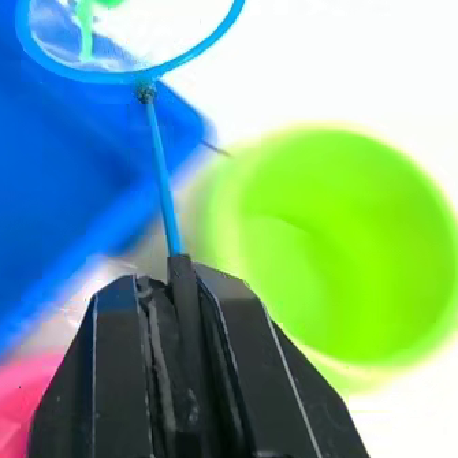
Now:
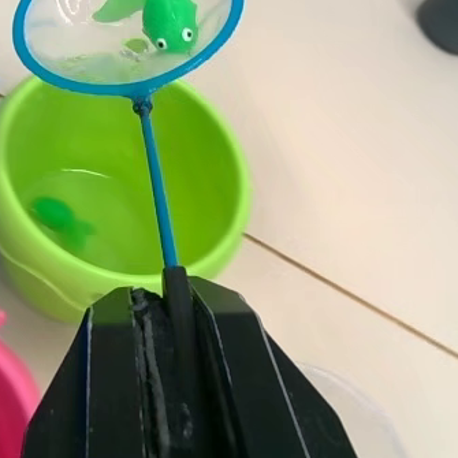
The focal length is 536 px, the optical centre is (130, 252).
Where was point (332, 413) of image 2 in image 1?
on the gripper
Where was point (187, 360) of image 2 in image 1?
on the gripper
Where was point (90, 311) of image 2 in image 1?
on the gripper
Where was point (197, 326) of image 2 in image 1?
on the gripper
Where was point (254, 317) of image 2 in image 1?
on the gripper
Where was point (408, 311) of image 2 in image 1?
out of view
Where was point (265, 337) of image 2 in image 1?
on the gripper
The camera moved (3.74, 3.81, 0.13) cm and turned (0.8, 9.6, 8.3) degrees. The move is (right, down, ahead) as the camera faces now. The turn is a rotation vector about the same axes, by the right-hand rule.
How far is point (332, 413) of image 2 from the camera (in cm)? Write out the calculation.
Same point in image 1: it moves with the camera, so can't triangulate
Estimated depth ≈ 6.3 cm
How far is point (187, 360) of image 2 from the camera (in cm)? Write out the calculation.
Same point in image 1: it moves with the camera, so can't triangulate
Estimated depth ≈ 7.2 cm
